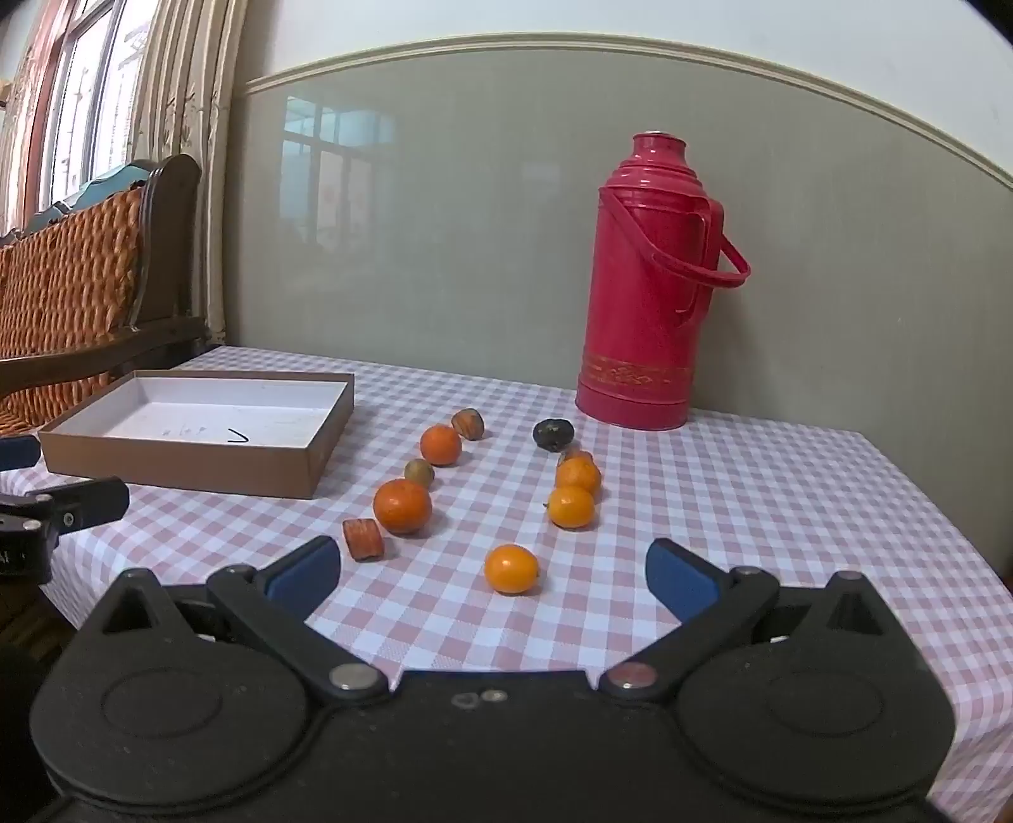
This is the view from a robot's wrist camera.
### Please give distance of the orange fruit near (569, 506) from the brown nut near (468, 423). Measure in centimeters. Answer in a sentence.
That's roughly 17.8cm.

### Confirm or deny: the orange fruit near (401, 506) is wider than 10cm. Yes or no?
no

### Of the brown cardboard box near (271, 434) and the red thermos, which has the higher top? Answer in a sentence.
It's the red thermos.

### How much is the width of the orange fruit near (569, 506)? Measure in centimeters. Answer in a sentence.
My estimate is 3.4cm.

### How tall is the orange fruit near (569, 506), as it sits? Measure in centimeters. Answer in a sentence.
It's 2.8cm tall.

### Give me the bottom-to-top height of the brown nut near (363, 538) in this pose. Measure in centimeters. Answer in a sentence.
Its top is 2.5cm up.

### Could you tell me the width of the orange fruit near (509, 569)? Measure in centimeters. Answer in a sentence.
My estimate is 3.2cm.

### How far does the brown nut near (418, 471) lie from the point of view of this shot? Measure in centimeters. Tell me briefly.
Depth: 38.1cm.

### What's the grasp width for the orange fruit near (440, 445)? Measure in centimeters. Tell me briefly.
Close to 3.8cm.

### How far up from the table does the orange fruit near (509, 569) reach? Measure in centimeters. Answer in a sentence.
I'd say 2.6cm.

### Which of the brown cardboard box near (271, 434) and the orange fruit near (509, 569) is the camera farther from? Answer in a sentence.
The brown cardboard box is farther.

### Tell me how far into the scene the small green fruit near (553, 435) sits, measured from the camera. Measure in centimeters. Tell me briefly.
Somewhere near 47.2cm.

